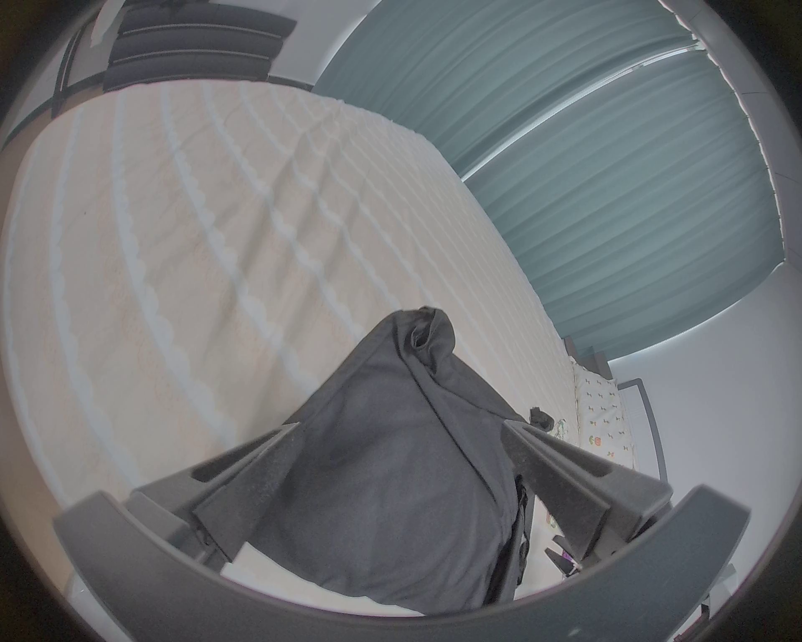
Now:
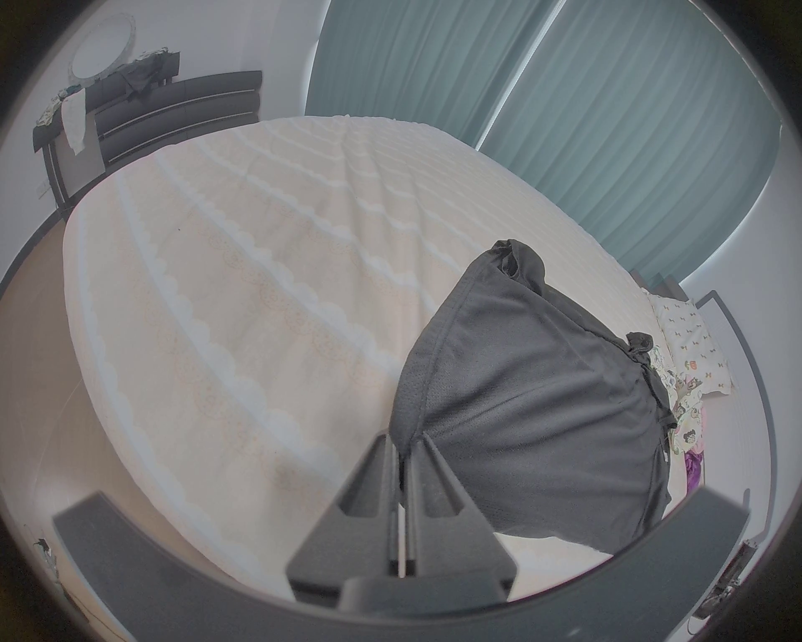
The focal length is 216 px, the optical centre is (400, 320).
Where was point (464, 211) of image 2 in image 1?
[399, 250]
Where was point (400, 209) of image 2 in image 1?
[318, 236]
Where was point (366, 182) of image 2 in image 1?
[298, 191]
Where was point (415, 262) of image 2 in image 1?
[297, 311]
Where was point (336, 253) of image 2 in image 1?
[210, 285]
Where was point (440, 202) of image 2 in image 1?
[376, 234]
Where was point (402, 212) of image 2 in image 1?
[317, 240]
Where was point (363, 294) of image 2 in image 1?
[219, 343]
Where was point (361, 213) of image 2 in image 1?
[266, 233]
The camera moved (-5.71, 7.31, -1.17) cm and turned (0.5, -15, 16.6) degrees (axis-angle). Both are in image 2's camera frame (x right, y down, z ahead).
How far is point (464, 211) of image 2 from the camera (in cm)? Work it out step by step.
Match in image 1: (399, 250)
Lens distortion: too large to triangulate
Estimated depth: about 34.1 cm
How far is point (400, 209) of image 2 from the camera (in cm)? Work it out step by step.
Match in image 1: (318, 236)
Lens distortion: too large to triangulate
Estimated depth: about 26.8 cm
